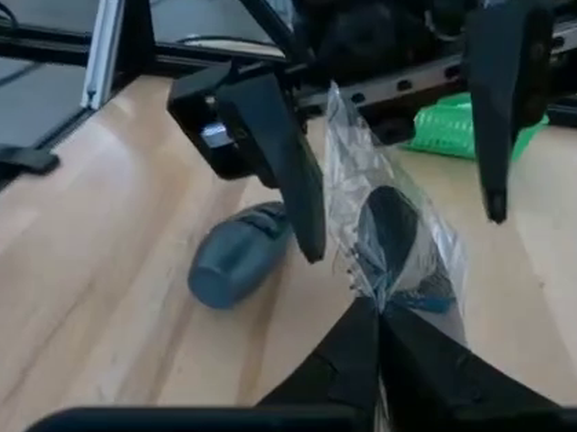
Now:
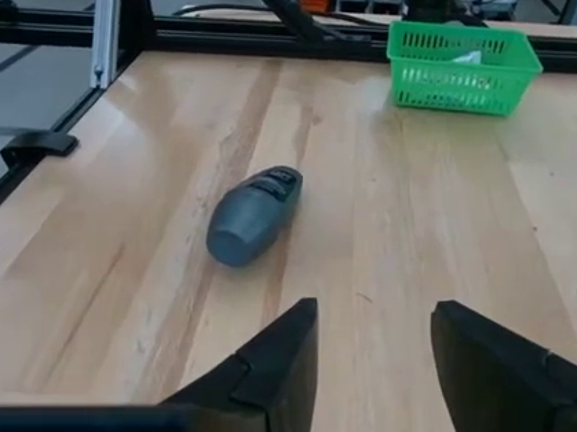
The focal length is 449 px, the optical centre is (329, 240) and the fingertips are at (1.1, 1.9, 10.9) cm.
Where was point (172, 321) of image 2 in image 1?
[142, 365]
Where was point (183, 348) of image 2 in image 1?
[152, 397]
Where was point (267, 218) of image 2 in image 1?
[256, 257]
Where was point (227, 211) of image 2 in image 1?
[214, 246]
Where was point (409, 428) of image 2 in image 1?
out of view
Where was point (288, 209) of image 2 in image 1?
[279, 250]
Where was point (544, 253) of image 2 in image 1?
[552, 312]
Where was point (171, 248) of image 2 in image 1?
[147, 284]
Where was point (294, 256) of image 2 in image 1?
[282, 302]
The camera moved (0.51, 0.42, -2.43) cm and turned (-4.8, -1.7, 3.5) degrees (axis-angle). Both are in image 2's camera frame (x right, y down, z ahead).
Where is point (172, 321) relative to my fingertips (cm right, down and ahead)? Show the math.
Same point in image 1: (142, 365)
Lens distortion: small, but the point shifts too little to triangulate reliably
Estimated depth ≈ 27.0 cm
Right of the camera = (x - centre x) · depth / focal length = (172 - 329) · 27.0 / 449 = -9.4 cm
Down from the camera = (y - centre y) · depth / focal length = (321 - 240) · 27.0 / 449 = 4.9 cm
Offset = (right, down, depth) - fingertips = (-9.4, 4.9, 27.0) - (1.1, 1.9, 10.9) = (-10.5, 3.0, 16.1) cm
Would the fingertips close on that exact spot? no
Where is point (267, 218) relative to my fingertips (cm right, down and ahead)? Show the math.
Same point in image 1: (256, 257)
Lens distortion: small
Corrected for the turn = (256, 257) rotated by (4.8, 1.7, -3.5) degrees = (270, 223)
Parallax in y = 223 - 218 = 5 px, too small to triangulate
Estimated depth ≈ 28.4 cm
Right of the camera = (x - centre x) · depth / focal length = (267 - 329) · 28.4 / 449 = -3.9 cm
Down from the camera = (y - centre y) · depth / focal length = (218 - 240) · 28.4 / 449 = -1.4 cm
Offset = (right, down, depth) - fingertips = (-3.9, -1.4, 28.4) - (1.1, 1.9, 10.9) = (-5.0, -3.3, 17.5) cm
Would the fingertips close on that exact spot? no
